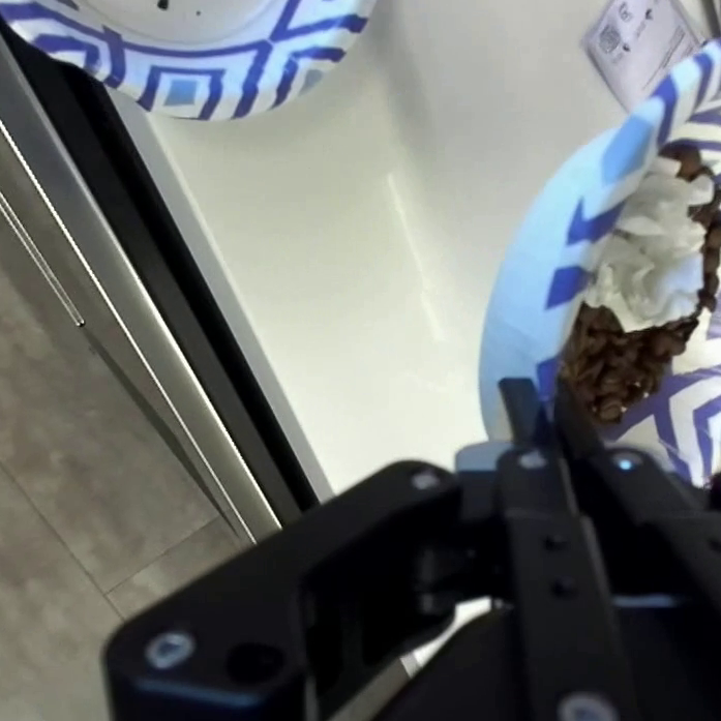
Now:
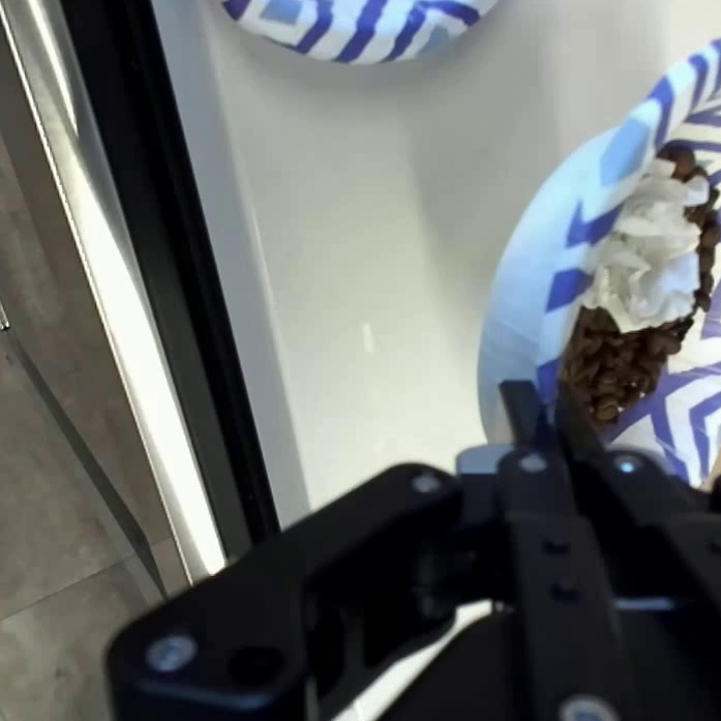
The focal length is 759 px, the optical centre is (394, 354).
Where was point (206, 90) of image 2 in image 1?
[153, 148]
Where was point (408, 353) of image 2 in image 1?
[367, 314]
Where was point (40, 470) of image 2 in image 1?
[139, 442]
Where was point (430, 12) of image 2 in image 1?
[301, 61]
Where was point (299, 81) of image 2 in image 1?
[223, 124]
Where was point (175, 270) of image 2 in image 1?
[170, 281]
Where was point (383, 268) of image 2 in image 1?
[329, 251]
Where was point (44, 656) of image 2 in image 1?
hidden
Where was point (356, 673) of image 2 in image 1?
on the gripper
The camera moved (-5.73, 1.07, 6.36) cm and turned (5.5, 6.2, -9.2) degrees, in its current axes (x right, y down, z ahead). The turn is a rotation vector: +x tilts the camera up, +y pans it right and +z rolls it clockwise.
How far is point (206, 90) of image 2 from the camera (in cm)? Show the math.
Same point in image 1: (153, 148)
Lens distortion: small
Corrected for the turn = (153, 148) rotated by (-5.5, -6.2, 9.2) degrees = (98, 175)
Parallax in x = 98 − 206 = -108 px
Pixels from centre = 98 − 394 = -296 px
Depth = (focal length × move right − pixels from centre × move ahead) / parallax = (759 × (-5.73) − (-296) × 6.36) / (-108) = (-4349.07 − (-1882.56)) / (-108) = -2466.51 / (-108) = 22.8 cm
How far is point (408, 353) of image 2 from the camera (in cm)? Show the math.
Same point in image 1: (367, 314)
Lens distortion: small
Corrected for the turn = (367, 314) rotated by (-5.5, -6.2, 9.2) degrees = (285, 376)
Parallax in x = 285 − 408 = -123 px
Pixels from centre = 285 − 394 = -109 px
Depth = (focal length × move right − pixels from centre × move ahead) / parallax = (759 × (-5.73) − (-109) × 6.36) / (-123) = (-4349.07 − (-693.24)) / (-123) = -3655.83 / (-123) = 29.7 cm
